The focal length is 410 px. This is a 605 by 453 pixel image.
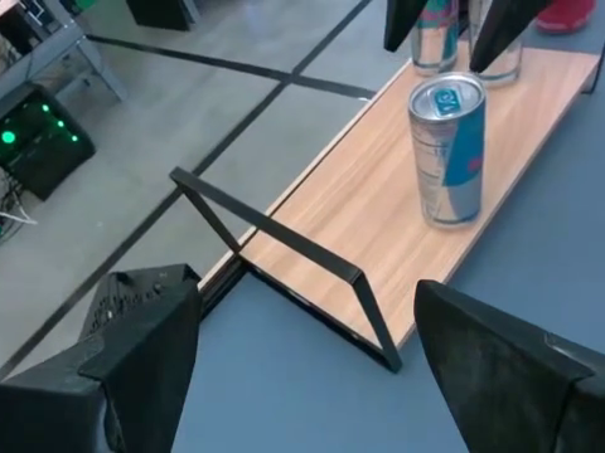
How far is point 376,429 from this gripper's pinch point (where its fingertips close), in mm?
296

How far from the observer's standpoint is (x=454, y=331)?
3.48 inches

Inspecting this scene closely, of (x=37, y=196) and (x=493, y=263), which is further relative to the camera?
(x=37, y=196)

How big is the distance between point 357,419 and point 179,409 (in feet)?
1.029

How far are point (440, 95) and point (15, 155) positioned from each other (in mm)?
2118

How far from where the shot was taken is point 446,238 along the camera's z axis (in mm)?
397

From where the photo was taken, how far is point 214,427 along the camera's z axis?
0.392 meters

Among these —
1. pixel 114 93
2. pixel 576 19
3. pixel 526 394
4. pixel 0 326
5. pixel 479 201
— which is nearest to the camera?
pixel 526 394

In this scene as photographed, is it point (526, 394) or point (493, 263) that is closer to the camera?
point (526, 394)

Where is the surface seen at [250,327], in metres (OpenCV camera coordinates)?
(-0.059, 0.113, 0.449)

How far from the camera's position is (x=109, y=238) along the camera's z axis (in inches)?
66.15

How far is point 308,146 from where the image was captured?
1644 mm

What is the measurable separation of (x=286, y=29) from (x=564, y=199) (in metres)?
2.203

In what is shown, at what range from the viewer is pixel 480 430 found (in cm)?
8.1

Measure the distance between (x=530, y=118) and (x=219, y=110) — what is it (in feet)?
5.755

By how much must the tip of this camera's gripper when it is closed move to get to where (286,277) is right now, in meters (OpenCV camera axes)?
(-0.018, 0.033, 0.312)

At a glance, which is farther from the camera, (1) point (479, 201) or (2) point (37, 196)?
(2) point (37, 196)

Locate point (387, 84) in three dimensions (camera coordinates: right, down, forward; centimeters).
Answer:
(11.5, -19.3, 56.7)

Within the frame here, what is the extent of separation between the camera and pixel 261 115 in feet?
6.129

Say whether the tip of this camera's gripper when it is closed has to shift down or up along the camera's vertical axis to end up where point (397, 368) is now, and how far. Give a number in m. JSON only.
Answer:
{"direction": "down", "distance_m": 0.108}

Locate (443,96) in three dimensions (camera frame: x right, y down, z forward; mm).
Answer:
(100, -93, 301)

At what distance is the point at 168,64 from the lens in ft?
8.249

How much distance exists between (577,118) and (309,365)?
1.354ft

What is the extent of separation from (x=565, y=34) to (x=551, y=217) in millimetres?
309

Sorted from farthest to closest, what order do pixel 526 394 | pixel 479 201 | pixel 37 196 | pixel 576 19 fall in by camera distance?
pixel 37 196
pixel 576 19
pixel 479 201
pixel 526 394

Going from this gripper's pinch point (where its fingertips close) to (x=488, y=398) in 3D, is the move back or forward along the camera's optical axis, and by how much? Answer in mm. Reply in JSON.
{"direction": "back", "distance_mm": 32}

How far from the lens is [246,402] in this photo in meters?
0.400
